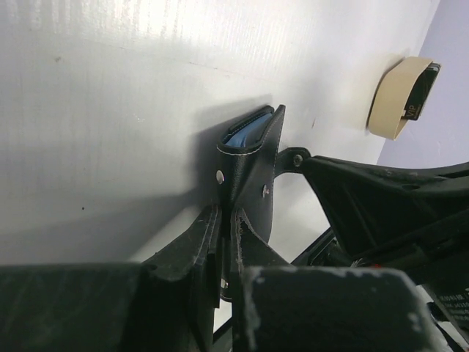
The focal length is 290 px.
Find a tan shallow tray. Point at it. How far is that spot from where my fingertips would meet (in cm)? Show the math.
Where the fingertips would meet: at (225, 206), depth ≈ 15.0 cm
Tan shallow tray: at (386, 122), depth ≈ 42.3 cm
Forward = object depth − fingertip depth = 42.3 − 15.0 = 27.3 cm
Right of the fingertips ≈ 23.0 cm
Down from the fingertips ≈ -9.4 cm
Straight-line distance = √(forward² + right² + down²) = √(27.3² + 23.0² + (-9.4)²) = 36.9 cm
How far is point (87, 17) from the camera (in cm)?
8.2
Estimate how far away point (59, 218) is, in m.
0.097
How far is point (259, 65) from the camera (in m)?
0.160
